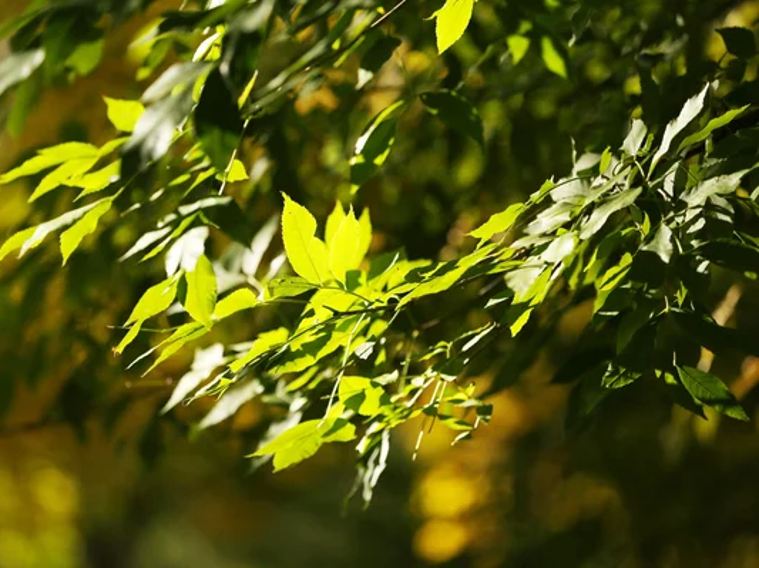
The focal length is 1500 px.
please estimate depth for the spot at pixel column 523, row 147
About 135.3 cm.
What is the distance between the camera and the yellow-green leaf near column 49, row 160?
About 104.5 cm.
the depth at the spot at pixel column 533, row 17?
About 116.7 cm.
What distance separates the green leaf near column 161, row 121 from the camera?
About 94.9 cm.
